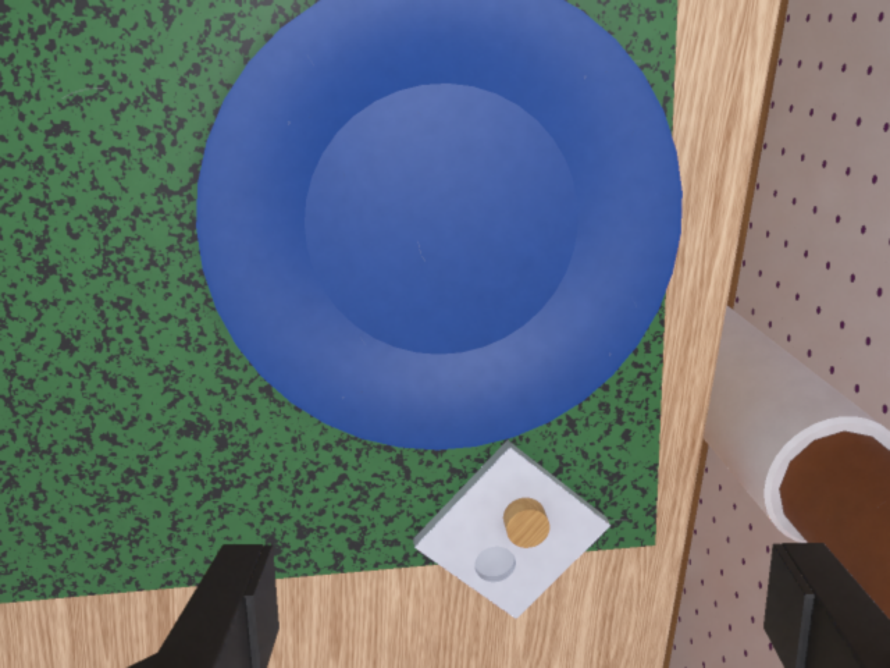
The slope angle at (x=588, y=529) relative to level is 0°.
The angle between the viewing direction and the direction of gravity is 20°.
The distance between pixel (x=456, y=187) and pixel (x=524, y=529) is 8.2 in.
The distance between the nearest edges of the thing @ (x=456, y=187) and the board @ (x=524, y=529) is 0.4 in.
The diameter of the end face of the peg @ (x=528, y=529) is 1.0 in.
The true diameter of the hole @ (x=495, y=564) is 1.0 in.
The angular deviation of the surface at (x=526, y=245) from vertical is 90°.
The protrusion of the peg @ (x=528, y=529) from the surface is 0.6 in.
